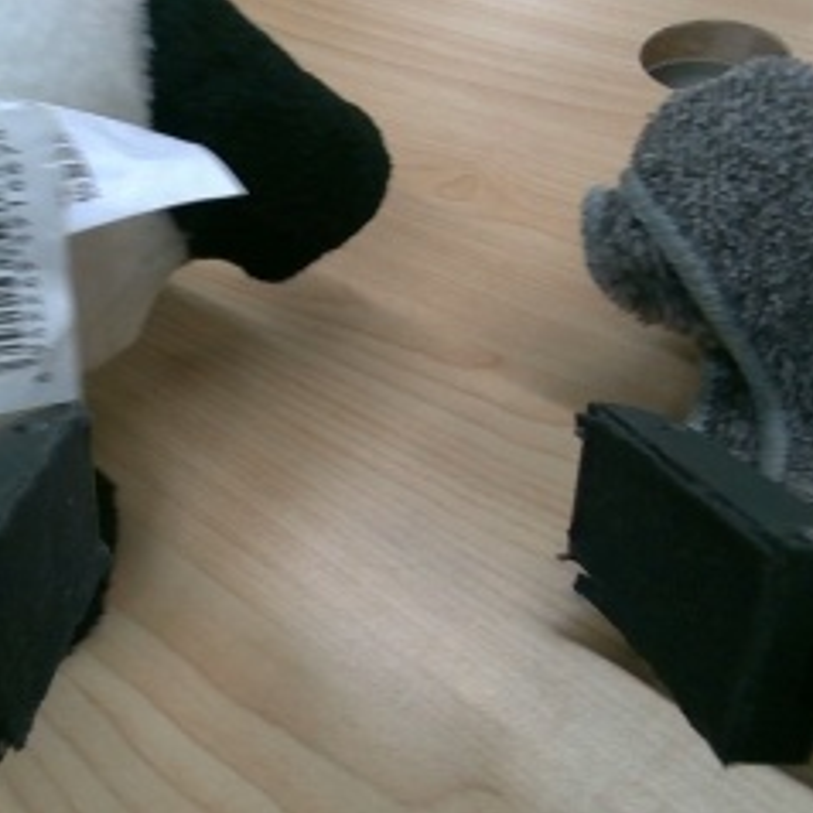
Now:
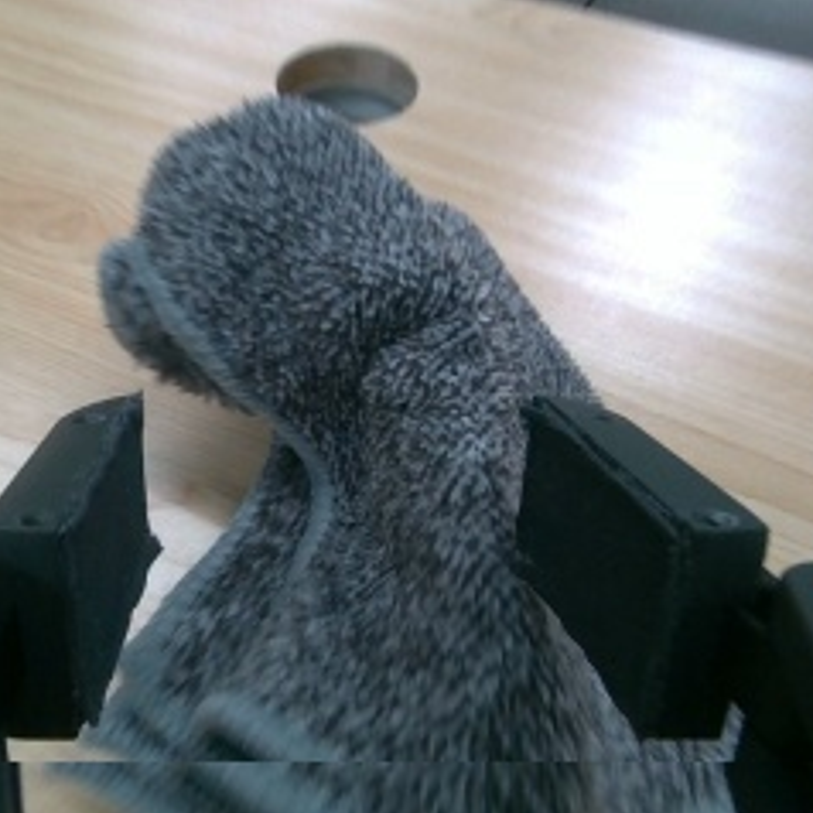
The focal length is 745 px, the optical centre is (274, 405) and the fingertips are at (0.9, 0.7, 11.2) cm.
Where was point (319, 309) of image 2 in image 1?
out of view
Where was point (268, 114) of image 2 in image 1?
[776, 72]
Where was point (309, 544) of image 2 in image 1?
[773, 456]
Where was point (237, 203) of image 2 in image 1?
[753, 149]
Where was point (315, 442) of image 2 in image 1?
[775, 369]
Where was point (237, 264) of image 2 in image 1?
[747, 202]
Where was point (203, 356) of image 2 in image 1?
[696, 283]
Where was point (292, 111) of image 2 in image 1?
[797, 69]
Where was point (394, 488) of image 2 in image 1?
out of view
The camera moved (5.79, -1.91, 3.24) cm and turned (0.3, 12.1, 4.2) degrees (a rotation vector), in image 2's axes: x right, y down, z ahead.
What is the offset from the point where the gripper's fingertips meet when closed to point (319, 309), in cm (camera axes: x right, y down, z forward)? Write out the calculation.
Same point in image 1: out of view, so can't triangulate
Estimated depth ≈ 11.5 cm
Right of the camera = (x - centre x) · depth / focal length = (319 - 274) · 11.5 / 745 = 0.7 cm
Down from the camera = (y - centre y) · depth / focal length = (309 - 405) · 11.5 / 745 = -1.5 cm
From the fingertips = (right, down, depth) - fingertips = (0.7, -1.5, 11.5) - (0.9, 0.7, 11.2) = (-0.2, -2.2, 0.3) cm
Is that point where the fingertips would close? no
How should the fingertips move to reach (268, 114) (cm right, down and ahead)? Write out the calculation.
Same point in image 1: (776, 72)
Lens distortion: small
With the camera's turn undone = (776, 72) rotated by (-0.3, -12.1, -4.2) degrees = (551, 84)
Disparity in x = 551 - 268 = 283 px
Pixels from centre = 551 - 274 = 277 px
Depth = (focal length · move right - pixels from centre · move ahead) / disparity = (745 · 5.79 - 277 · 3.24) / 283 = (4313.55 - 897.48) / 283 = 3416.07 / 283 = 12.1 cm
Right of the camera = (x - centre x) · depth / focal length = (268 - 274) · 12.1 / 745 = -0.1 cm
Down from the camera = (y - centre y) · depth / focal length = (114 - 405) · 12.1 / 745 = -4.7 cm
From the fingertips = (right, down, depth) - fingertips = (-0.1, -4.7, 12.1) - (0.9, 0.7, 11.2) = (-1.0, -5.4, 0.9) cm
Is that point where the fingertips would close? no
